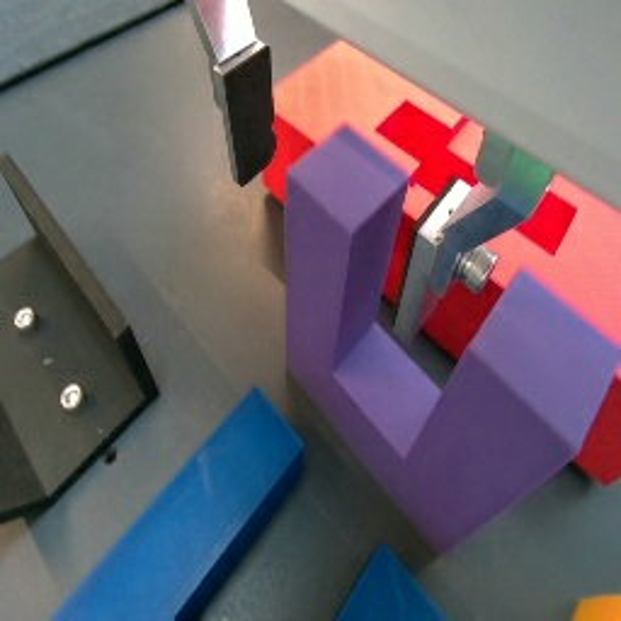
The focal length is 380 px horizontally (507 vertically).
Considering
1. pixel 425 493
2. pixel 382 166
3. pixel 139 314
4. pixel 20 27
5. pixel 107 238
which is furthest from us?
pixel 20 27

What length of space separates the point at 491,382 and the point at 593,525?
5.14 inches

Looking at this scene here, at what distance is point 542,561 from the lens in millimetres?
166

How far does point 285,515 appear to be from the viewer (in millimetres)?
171

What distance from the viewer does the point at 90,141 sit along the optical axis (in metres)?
0.28

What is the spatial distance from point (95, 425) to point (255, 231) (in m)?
0.12

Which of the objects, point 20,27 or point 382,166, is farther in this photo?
point 20,27

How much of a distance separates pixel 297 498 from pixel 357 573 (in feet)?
0.12

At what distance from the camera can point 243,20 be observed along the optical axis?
0.15 m

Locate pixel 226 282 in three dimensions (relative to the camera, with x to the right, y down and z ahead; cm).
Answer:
(-4.6, -1.3, 22.9)

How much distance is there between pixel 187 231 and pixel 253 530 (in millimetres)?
150

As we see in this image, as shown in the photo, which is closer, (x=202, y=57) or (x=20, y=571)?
(x=20, y=571)

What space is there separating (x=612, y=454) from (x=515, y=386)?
11.5 cm

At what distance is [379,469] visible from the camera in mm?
172

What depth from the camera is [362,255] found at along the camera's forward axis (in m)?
0.13

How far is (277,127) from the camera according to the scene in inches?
8.73

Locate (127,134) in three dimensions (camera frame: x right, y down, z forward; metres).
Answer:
(-0.135, -0.101, 0.289)

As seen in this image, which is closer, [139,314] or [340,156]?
[340,156]

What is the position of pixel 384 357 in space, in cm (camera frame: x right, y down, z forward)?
(3.6, 1.6, 16.9)

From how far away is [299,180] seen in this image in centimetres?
12.3

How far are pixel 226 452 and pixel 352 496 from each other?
2.47 inches

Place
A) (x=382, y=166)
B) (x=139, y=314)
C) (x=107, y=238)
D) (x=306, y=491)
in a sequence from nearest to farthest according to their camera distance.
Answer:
1. (x=382, y=166)
2. (x=306, y=491)
3. (x=139, y=314)
4. (x=107, y=238)

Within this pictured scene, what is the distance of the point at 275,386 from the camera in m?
0.20
